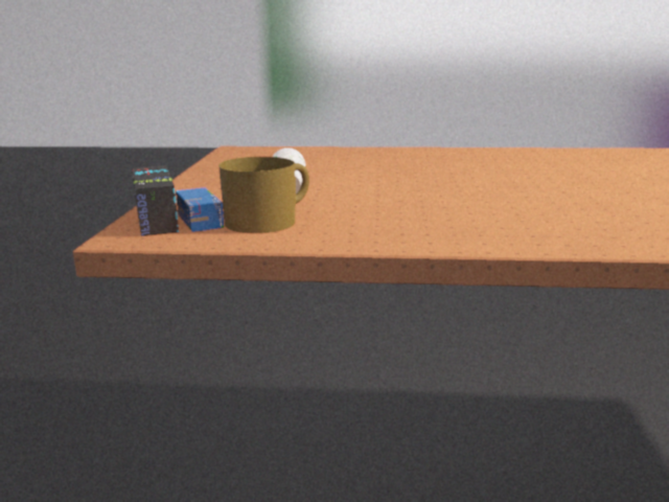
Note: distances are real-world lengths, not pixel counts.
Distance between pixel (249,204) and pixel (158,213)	10 cm
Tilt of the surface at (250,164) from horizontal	89°
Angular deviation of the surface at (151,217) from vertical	0°
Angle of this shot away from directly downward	70°
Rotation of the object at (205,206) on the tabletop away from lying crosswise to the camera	65°
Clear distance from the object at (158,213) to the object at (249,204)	5 cm
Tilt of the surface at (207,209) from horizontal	89°
